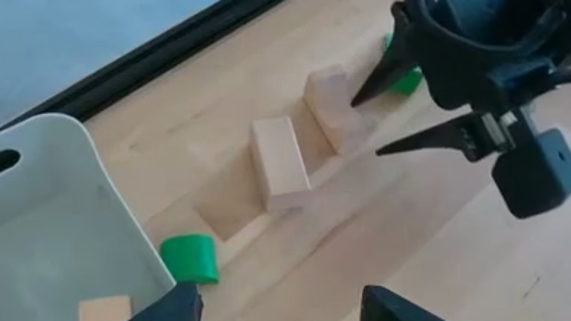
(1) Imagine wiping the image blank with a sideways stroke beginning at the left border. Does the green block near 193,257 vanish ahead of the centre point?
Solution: yes
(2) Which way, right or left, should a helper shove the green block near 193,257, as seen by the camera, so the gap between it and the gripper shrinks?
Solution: right
